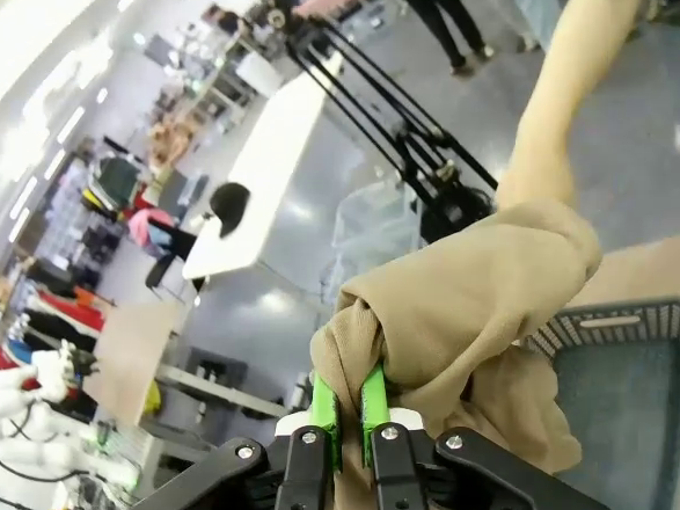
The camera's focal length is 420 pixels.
The point at (68,136) is how far from the camera?
About 4.94 metres.
Roughly how far is the point at (418,92) from the point at (192,140) in the actual scene?
About 4.60 metres.
what depth is the point at (192,140) at
About 6.36 metres.
Where along the depth axis is the point at (110,21), counting from the camera?
About 4.75 metres.
need distance the point at (289,88) to the point at (194,293)
About 2.66 metres.
